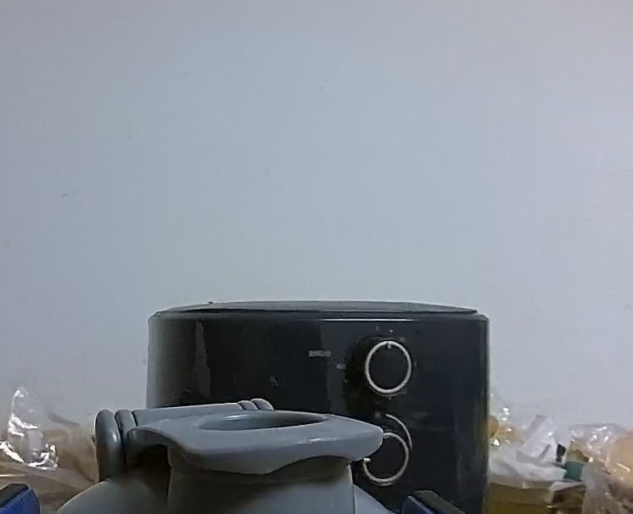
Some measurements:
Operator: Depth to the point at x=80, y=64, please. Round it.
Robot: Roughly 79 cm.
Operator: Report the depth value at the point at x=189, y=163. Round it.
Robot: It's about 83 cm away.
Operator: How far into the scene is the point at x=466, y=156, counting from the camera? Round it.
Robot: That's 98 cm.
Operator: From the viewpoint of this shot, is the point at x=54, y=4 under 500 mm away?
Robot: No
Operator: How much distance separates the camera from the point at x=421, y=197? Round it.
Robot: 94 cm.
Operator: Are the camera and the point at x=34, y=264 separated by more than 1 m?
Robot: No
